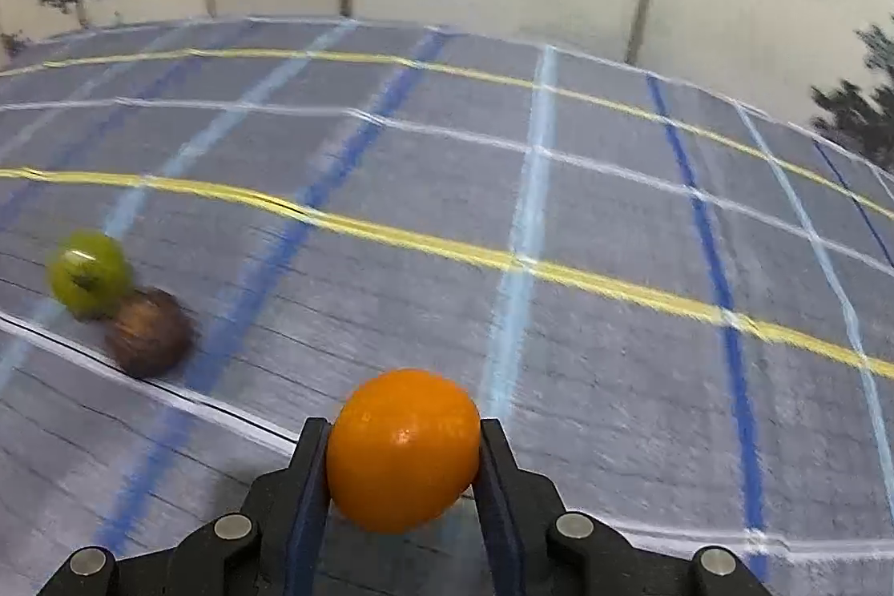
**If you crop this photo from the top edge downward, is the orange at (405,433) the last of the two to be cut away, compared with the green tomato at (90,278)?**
yes

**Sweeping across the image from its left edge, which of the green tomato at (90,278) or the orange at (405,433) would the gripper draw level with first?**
the green tomato

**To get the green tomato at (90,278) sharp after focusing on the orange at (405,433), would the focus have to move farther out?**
yes

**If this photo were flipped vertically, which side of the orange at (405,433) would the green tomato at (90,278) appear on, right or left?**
left

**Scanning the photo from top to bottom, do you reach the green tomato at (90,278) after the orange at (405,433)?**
no

